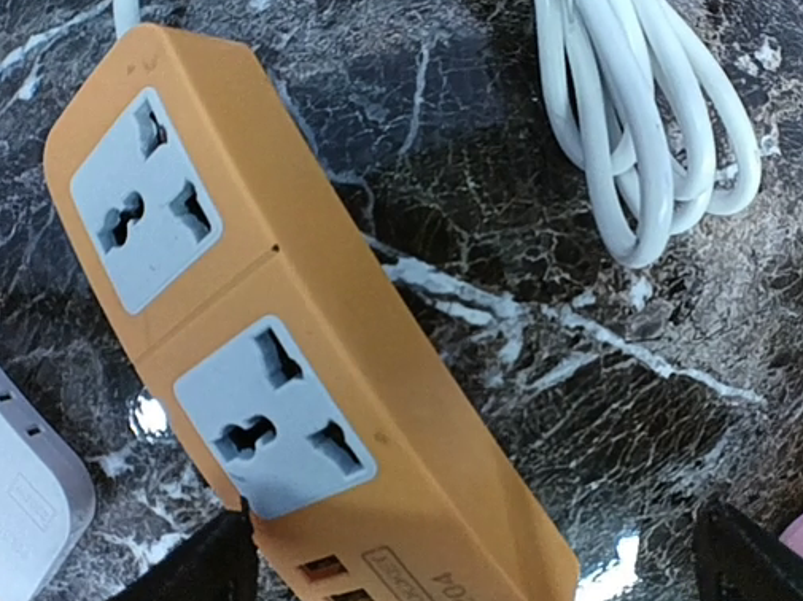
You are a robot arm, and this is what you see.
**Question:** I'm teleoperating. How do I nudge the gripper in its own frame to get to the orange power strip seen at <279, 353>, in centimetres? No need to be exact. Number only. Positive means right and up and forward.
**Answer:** (-4, 4, 1)

